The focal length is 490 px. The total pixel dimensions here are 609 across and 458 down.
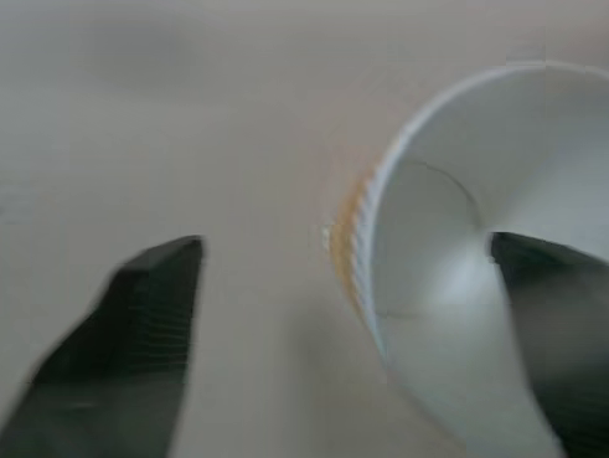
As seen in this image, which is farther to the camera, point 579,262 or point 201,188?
point 201,188

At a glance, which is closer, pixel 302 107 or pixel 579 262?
pixel 579 262

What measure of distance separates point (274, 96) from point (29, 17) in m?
0.081

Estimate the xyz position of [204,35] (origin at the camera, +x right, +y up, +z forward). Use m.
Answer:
(-0.033, 0.064, 0.158)

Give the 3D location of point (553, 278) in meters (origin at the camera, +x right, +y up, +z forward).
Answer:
(0.040, -0.008, 0.080)

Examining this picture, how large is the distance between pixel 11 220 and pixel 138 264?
9.6cm

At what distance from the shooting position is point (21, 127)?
0.151 m

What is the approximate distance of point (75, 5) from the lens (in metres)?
0.152

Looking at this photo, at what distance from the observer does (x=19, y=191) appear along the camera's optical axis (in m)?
0.152

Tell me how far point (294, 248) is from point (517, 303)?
0.082m

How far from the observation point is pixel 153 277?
0.078 meters

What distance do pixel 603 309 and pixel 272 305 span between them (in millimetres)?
102

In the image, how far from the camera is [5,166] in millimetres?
151

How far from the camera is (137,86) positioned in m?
0.156

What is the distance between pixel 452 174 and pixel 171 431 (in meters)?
0.119

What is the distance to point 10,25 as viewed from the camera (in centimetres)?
14.9

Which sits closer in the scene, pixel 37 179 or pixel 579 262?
pixel 579 262

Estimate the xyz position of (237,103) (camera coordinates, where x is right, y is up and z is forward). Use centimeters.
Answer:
(-2.2, 4.2, 16.1)

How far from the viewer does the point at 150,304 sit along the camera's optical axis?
0.246 feet

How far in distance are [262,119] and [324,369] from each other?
0.271ft

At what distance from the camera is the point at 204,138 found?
0.159 m
